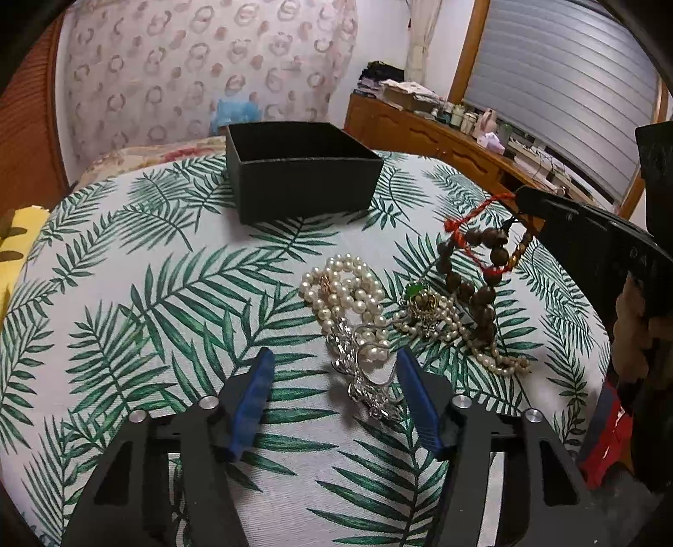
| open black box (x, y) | x=303, y=168 |
